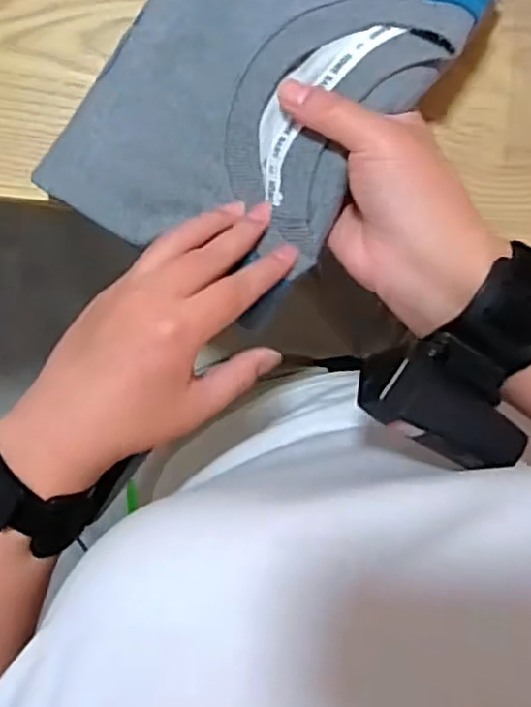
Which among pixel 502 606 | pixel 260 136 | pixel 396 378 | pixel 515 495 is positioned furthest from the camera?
pixel 260 136

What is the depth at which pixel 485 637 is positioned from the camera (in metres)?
0.212

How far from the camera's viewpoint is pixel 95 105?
32.5 cm

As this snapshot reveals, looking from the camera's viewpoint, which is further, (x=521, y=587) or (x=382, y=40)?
(x=382, y=40)

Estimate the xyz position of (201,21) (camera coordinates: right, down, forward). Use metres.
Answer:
(-0.033, -0.170, 0.316)

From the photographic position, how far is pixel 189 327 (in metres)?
0.294

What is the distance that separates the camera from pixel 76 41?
365mm

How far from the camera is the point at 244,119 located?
0.326 meters

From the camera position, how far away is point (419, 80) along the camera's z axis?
0.314 meters

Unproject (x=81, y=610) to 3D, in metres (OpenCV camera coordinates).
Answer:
(-0.068, 0.093, 0.245)

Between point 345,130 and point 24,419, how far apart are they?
0.205 m

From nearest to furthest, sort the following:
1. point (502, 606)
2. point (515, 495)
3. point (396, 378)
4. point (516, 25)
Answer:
point (502, 606) → point (515, 495) → point (396, 378) → point (516, 25)

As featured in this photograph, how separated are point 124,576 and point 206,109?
22.4 cm

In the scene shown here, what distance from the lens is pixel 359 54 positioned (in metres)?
0.306

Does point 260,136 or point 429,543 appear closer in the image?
point 429,543

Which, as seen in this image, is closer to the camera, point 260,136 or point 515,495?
point 515,495

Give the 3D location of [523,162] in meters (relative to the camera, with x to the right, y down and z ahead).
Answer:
(0.138, -0.105, 0.362)

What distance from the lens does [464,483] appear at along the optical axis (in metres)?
0.268

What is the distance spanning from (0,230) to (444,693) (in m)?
1.058

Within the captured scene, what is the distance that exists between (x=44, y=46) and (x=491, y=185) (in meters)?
0.272

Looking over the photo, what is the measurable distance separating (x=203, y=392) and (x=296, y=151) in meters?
0.129

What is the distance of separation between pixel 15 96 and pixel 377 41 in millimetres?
212

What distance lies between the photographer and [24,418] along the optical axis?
0.309 m
